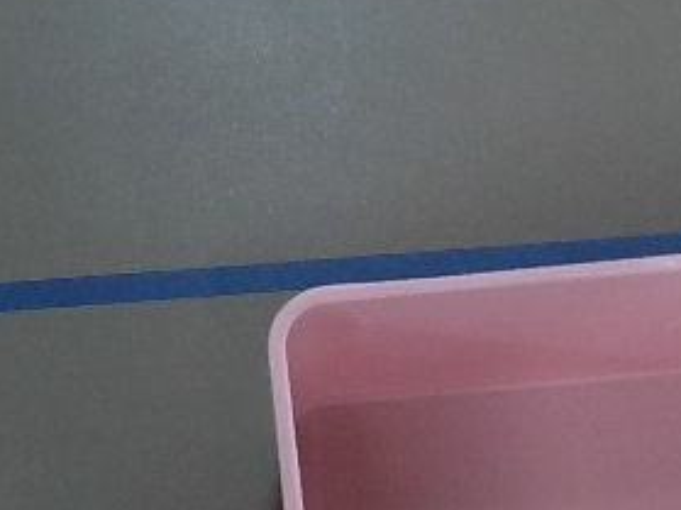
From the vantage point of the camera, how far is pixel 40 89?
0.40 metres

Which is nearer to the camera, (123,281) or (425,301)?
(425,301)

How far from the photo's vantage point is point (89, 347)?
37.1 cm

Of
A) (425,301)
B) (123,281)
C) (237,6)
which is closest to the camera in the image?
(425,301)

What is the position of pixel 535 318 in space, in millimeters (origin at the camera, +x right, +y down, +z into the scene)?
(52, 18, 316)

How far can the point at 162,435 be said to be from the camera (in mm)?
364

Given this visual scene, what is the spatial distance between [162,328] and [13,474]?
69mm

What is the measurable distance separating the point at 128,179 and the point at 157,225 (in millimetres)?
20

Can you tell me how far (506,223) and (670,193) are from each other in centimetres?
5.6

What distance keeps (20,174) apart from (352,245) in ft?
0.39

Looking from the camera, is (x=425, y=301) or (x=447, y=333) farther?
(x=447, y=333)

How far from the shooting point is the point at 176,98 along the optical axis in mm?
401

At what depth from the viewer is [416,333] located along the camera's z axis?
0.32 metres

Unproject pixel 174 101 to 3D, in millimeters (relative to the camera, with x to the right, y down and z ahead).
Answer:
(-59, -54, 401)

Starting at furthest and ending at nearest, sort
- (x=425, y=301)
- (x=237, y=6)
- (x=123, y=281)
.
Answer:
(x=237, y=6) > (x=123, y=281) > (x=425, y=301)

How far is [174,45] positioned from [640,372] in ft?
0.64

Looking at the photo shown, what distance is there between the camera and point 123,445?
14.23 inches

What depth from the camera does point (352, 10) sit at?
418mm

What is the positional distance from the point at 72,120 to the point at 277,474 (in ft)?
0.47

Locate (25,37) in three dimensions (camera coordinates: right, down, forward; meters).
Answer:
(-0.113, -0.079, 0.403)

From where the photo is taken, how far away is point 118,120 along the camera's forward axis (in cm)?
39.6

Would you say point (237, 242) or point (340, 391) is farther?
point (237, 242)

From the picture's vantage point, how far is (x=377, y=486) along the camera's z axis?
0.36 m
